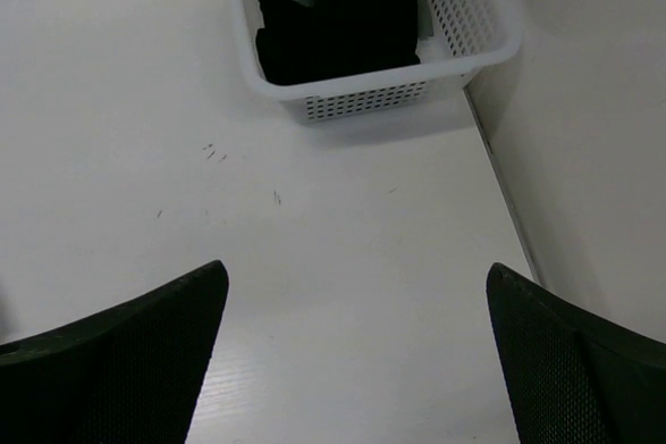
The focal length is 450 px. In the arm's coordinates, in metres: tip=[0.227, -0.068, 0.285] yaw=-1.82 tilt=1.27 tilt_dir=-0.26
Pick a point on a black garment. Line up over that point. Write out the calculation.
Black garment: pixel (359, 30)
Going straight down, the gripper lands at: (357, 354)
Error right in the picture ~ -0.006 m
Error up in the picture ~ 0.335 m
Picture right, in the arm's axes = (cos(yaw), sin(yaw)) = (cos(-1.82), sin(-1.82)) = (-0.247, -0.969)
Picture up, in the arm's axes = (-sin(yaw), cos(yaw)) = (0.969, -0.247)
Move = error right * picture right + error up * picture up = -0.006 * (-0.247, -0.969) + 0.335 * (0.969, -0.247) = (0.326, -0.077) m
Goal = tip + move = (0.227, -0.068) + (0.326, -0.077) = (0.553, -0.145) m
Distance to move = sqrt(0.326**2 + (-0.077)**2) = 0.335 m
Already lined up (within 0.02 m)? 0.335 >= 0.02, so no
